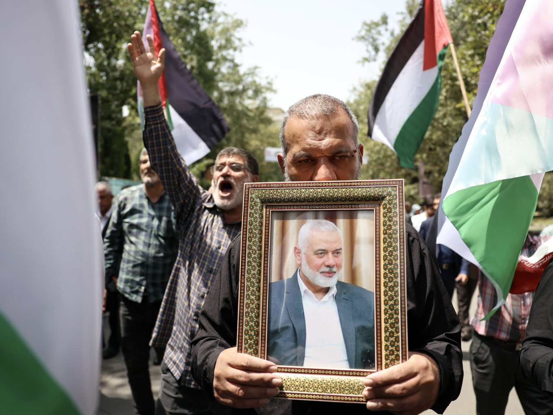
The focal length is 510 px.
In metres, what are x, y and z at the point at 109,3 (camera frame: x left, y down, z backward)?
(5.80, -7.11, -18.01)

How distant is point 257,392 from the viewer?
4.69 ft

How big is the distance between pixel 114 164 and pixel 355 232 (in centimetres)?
2519

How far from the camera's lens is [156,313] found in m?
4.62

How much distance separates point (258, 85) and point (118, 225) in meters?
27.0

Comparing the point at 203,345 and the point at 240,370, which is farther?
the point at 203,345

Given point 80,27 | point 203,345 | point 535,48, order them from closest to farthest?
1. point 80,27
2. point 203,345
3. point 535,48

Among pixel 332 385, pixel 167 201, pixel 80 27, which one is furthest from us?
pixel 167 201

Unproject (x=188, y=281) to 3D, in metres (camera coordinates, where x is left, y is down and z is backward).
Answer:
(0.56, 0.47, -3.29)

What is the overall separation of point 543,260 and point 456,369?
1072mm

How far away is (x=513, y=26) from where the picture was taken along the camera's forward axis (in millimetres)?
2584

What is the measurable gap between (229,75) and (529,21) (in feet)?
92.4

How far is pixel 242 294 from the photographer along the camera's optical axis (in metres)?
1.53

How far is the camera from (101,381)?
5962 millimetres

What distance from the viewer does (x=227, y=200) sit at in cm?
330

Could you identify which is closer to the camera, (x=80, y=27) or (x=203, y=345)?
(x=80, y=27)

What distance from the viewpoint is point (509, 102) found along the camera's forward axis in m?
2.43

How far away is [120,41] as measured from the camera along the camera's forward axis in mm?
19412

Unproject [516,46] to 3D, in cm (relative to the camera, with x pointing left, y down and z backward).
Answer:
(-115, -77, -246)

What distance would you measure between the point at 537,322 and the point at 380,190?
1.00 m

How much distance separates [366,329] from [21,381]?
34.3 inches

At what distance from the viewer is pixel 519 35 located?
8.00ft

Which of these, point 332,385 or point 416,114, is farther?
point 416,114
